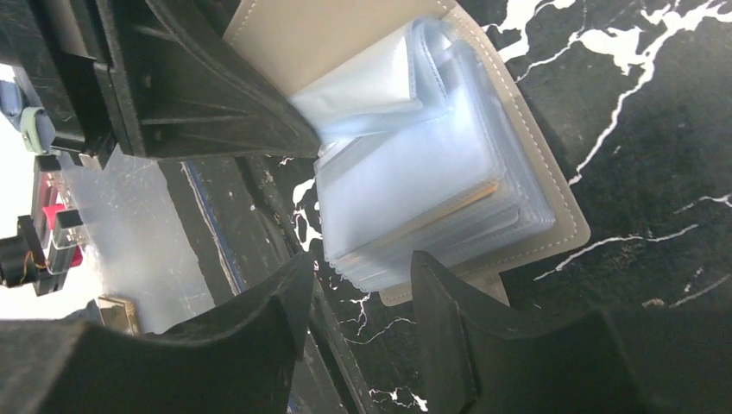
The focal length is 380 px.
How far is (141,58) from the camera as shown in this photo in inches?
5.13

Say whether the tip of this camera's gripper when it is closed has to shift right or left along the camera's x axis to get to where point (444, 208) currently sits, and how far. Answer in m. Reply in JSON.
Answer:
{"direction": "right", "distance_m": 0.036}

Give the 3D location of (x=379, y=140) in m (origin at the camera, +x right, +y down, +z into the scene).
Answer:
(0.005, -0.030, 0.158)

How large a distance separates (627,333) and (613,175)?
111 mm

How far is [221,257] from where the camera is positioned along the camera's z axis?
0.313m

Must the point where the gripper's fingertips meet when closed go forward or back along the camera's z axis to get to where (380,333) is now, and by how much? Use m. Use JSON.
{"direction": "forward", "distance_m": 0.063}

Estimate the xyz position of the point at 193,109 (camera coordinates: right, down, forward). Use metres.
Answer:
(-0.071, -0.042, 0.154)

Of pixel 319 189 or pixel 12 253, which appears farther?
pixel 12 253

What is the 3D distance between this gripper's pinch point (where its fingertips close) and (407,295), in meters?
0.058

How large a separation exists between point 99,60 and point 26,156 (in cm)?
90.3

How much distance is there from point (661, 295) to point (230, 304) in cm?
13.5

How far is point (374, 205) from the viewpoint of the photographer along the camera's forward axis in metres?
0.156

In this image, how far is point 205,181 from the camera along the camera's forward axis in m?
0.314

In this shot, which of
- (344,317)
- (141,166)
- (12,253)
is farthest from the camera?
(12,253)

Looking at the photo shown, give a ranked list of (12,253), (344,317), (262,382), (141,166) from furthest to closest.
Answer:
(12,253) → (141,166) → (344,317) → (262,382)

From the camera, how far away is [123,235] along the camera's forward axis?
489 mm

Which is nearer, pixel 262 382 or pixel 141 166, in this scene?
pixel 262 382

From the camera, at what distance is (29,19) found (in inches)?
4.17

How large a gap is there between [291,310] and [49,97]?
11.3 cm

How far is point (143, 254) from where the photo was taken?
17.66 inches

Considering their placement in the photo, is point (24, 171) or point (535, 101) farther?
point (24, 171)

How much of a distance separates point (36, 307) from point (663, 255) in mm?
1174

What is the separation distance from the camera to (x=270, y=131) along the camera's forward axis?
170 millimetres

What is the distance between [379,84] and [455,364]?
100mm

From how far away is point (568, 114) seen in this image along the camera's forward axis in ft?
0.423

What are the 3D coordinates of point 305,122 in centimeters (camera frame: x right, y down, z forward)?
(-2.8, -4.0, 17.1)

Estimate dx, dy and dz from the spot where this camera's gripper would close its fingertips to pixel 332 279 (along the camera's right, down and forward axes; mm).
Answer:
(-13, 25, 81)
